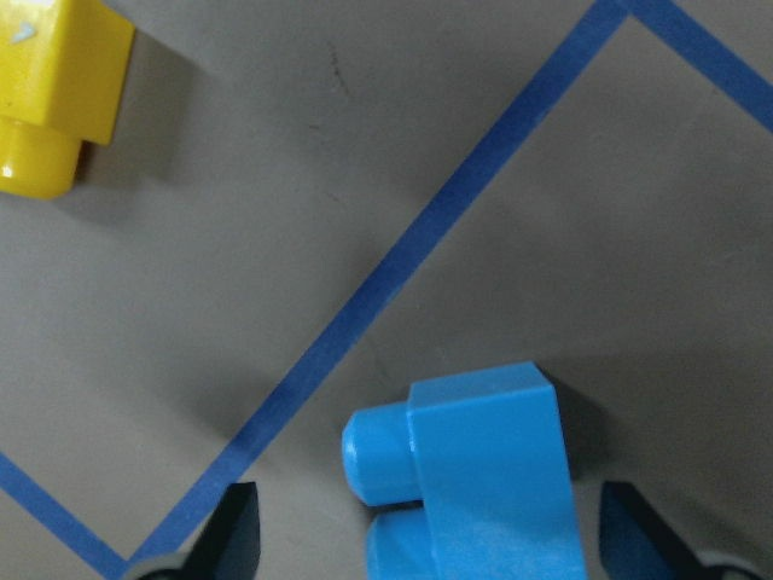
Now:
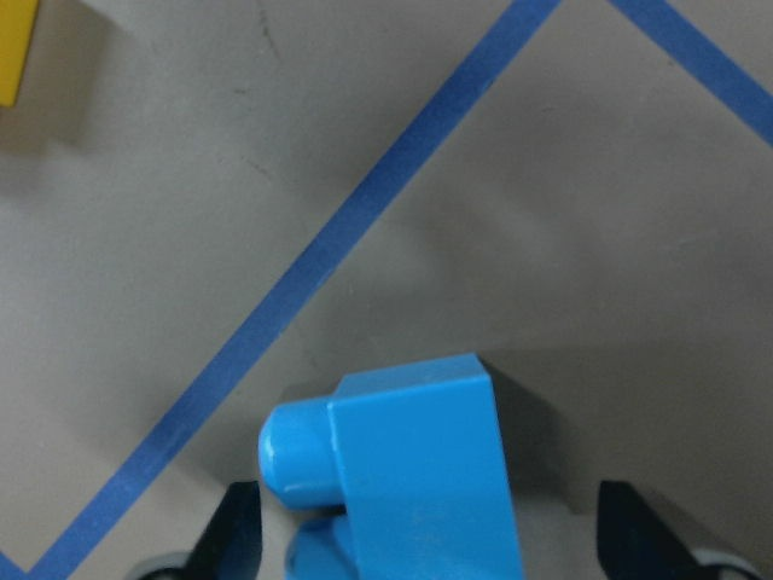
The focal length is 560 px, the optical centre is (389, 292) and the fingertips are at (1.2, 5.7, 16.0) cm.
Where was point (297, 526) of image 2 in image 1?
[371, 519]
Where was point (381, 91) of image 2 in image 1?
[443, 124]
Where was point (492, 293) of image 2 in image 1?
[548, 305]
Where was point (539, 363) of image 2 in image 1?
[592, 369]
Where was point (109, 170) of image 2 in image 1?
[196, 201]
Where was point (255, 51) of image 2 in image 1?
[327, 90]
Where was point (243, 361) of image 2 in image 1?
[319, 371]
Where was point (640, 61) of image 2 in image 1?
[687, 89]
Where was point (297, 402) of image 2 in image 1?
[376, 408]
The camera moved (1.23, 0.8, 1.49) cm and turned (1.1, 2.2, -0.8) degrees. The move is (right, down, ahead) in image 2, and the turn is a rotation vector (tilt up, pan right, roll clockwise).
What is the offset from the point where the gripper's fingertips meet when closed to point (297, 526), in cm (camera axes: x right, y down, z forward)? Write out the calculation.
In image 1: (371, 519)
Lens distortion: small
With the camera's turn undone = (371, 519) rotated by (-1.1, -2.2, 0.8) degrees = (346, 532)
Parallax in x = 346 − 297 = 49 px
Pixels from centre = 346 − 389 = -43 px
Depth = (focal length × move right − pixels from centre × move ahead) / parallax = (560 × 1.23 − (-43) × 1.49) / 49 = (688.8 − (-64.07)) / 49 = 752.87 / 49 = 15.4 cm
Right of the camera = (x − centre x) × depth / focal length = (297 − 389) × 15.4 / 560 = -2.5 cm
Down from the camera = (y − centre y) × depth / focal length = (526 − 292) × 15.4 / 560 = 6.4 cm
From the fingertips = (right, down, depth) − fingertips = (-2.5, 6.4, 15.4) − (1.2, 5.7, 16.0) = (-3.7, 0.7, -0.6) cm
If I closed now, would that point be between the fingertips? maybe
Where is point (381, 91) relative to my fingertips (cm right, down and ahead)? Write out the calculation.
In image 1: (443, 124)
Lens distortion: small
With the camera's turn undone = (443, 124) rotated by (-1.1, -2.2, 0.8) degrees = (423, 137)
Parallax in y = 137 − 91 = 46 px
Pixels from centre = 137 − 292 = -155 px
Depth = (focal length × move down − pixels from centre × move ahead) / parallax = (560 × 0.8 − (-155) × 1.49) / 46 = (448 − (-230.95)) / 46 = 678.95 / 46 = 14.8 cm
Right of the camera = (x − centre x) × depth / focal length = (381 − 389) × 14.8 / 560 = -0.2 cm
Down from the camera = (y − centre y) × depth / focal length = (91 − 292) × 14.8 / 560 = -5.3 cm
From the fingertips = (right, down, depth) − fingertips = (-0.2, -5.3, 14.8) − (1.2, 5.7, 16.0) = (-1.4, -11.0, -1.2) cm
If I closed now, would that point be between the fingertips? no
